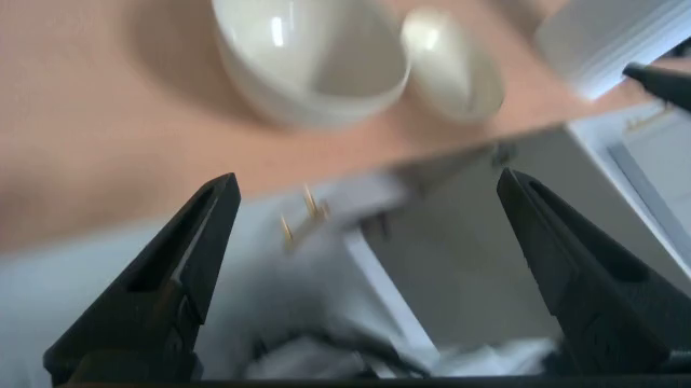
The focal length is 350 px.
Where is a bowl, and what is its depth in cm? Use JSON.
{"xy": [457, 82], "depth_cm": 40.2}
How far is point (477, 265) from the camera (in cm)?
62.7
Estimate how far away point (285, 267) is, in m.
1.024
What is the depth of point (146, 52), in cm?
25.8
